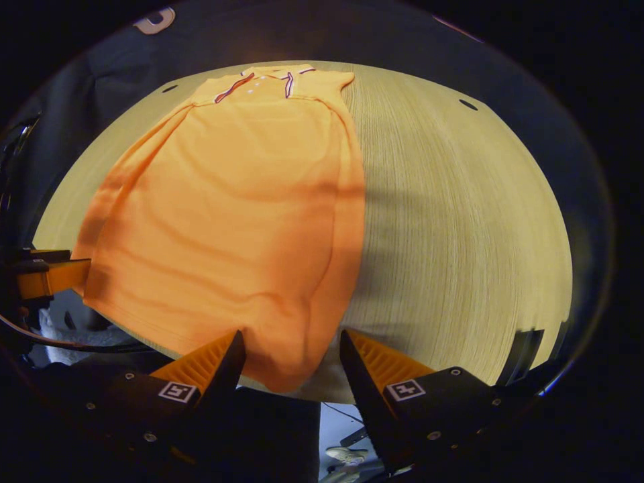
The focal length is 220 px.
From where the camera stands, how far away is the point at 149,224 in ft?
0.503

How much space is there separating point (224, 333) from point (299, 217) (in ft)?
0.369

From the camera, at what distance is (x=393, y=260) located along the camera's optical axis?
0.502ft

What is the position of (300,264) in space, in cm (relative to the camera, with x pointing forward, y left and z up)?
(14.7, 1.4, -1.8)

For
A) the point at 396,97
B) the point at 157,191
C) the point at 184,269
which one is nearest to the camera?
the point at 184,269

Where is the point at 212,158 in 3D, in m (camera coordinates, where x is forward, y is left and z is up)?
(0.186, 0.110, 0.099)

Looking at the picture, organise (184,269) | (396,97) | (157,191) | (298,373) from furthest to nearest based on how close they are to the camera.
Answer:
1. (396,97)
2. (157,191)
3. (184,269)
4. (298,373)

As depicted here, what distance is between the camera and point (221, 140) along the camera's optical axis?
200 mm

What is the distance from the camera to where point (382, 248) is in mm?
157

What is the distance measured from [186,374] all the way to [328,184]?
18.1 cm

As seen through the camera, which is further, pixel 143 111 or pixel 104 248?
pixel 143 111

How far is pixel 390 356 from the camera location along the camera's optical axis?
10.1cm

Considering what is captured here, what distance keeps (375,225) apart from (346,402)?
15.4 centimetres

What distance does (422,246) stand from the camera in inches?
6.25

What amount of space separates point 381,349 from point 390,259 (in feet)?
0.238

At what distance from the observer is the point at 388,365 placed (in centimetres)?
9.2

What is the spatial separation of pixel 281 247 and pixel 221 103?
29.2 cm

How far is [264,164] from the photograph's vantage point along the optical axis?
0.184 m

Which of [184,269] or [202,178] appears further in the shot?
[202,178]

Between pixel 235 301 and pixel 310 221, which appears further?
pixel 310 221

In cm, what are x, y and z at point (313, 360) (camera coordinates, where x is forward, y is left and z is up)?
(12.3, 0.2, -9.0)

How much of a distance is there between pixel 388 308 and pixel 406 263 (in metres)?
0.040

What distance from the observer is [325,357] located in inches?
5.05
